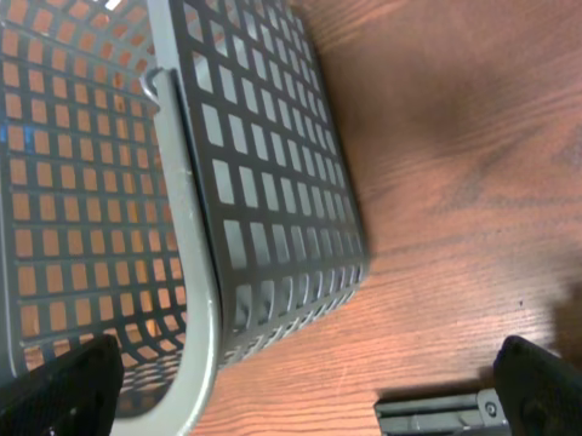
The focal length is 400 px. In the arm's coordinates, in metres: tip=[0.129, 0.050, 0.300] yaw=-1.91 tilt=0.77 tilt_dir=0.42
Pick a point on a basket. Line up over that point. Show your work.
Basket: pixel (163, 234)
Where the gripper would land: (492, 278)
Gap right in the picture ≈ -0.355 m
Gap up in the picture ≈ 0.040 m
Picture right, in the arm's axes = (cos(yaw), sin(yaw)) = (cos(-1.91), sin(-1.91)) = (-0.333, -0.943)
Picture up, in the arm's axes = (-sin(yaw), cos(yaw)) = (0.943, -0.333)
Move = gap right · picture right + gap up · picture up = -0.355 · (-0.333, -0.943) + 0.040 · (0.943, -0.333) = (0.156, 0.321) m
Goal = tip + move = (0.129, 0.050) + (0.156, 0.321) = (0.285, 0.371) m
Length of the move = √(0.156² + 0.321²) = 0.357 m
Lined up already (within 0.02 m)? 0.357 ≥ 0.02, so no
